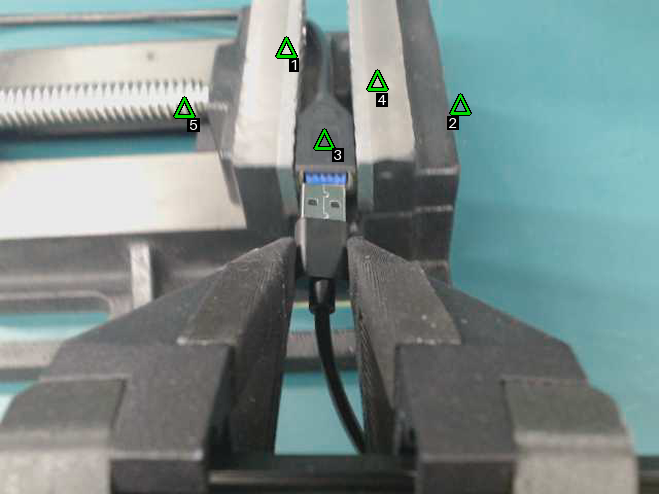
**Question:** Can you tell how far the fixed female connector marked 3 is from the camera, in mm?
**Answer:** 210

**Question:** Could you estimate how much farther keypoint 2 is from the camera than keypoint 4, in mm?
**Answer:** 96

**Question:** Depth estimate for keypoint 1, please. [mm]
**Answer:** 243

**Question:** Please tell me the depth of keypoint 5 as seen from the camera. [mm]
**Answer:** 253

